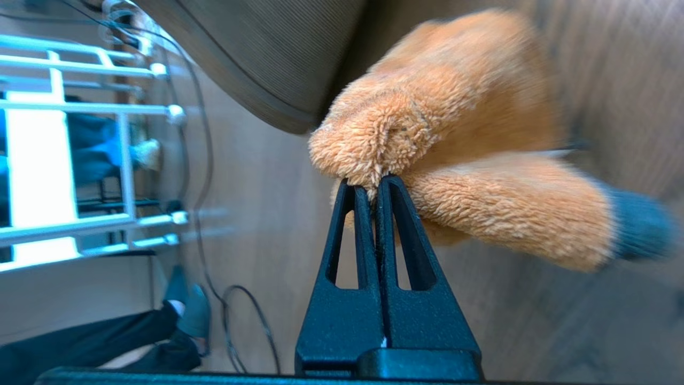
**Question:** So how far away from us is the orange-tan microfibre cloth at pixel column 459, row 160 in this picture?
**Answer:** 15.1 centimeters.

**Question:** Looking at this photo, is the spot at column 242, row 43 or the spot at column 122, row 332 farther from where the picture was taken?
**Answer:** The spot at column 122, row 332.

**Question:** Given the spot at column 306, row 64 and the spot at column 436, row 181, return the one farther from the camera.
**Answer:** The spot at column 306, row 64.

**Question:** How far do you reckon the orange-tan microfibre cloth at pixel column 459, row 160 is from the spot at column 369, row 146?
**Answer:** 5.6 centimeters.

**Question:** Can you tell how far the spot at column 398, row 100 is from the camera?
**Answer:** 12.7 centimeters.

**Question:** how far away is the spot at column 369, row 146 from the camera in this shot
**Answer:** 11.4 centimeters.

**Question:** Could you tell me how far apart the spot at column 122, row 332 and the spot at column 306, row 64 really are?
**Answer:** 112.0 centimeters.

